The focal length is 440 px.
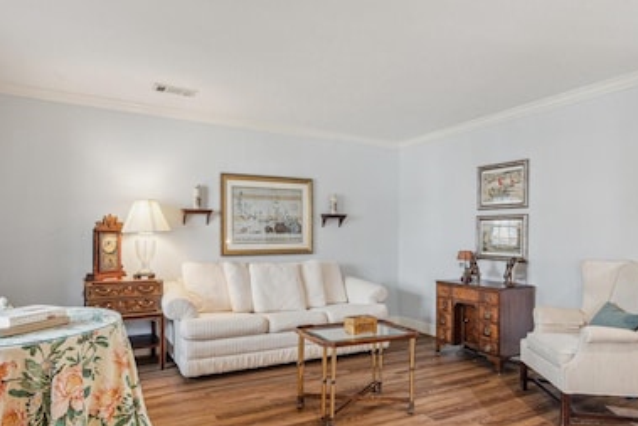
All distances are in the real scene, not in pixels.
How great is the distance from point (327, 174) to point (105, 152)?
2494 mm

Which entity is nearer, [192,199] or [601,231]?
[601,231]

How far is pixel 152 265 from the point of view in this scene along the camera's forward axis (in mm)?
4378

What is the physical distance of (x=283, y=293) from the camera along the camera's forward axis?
4527 millimetres

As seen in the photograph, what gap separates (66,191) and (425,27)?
11.0ft

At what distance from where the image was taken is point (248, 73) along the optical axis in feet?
11.5

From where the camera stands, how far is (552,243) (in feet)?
13.4

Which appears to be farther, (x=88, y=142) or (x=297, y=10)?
(x=88, y=142)

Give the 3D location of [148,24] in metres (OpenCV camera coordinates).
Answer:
(-1.04, -1.13, 2.71)

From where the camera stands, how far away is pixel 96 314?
245cm

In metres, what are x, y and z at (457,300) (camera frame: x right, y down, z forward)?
(1.37, 0.88, 4.38)

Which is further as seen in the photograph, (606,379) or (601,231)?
(601,231)

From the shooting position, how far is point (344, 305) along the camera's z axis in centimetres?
459

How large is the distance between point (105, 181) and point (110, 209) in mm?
276

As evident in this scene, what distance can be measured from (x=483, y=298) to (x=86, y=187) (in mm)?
3847

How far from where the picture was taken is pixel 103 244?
3.97 meters

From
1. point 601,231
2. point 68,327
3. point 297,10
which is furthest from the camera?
point 601,231

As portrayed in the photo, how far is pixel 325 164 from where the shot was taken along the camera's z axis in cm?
547

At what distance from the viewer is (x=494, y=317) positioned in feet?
13.0

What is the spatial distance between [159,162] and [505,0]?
11.0 feet

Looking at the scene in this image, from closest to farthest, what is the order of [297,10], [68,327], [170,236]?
[68,327] < [297,10] < [170,236]

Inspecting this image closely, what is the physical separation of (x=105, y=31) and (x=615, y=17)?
3.06 metres

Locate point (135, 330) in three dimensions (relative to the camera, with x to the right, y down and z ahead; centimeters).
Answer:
(-185, 119, 433)
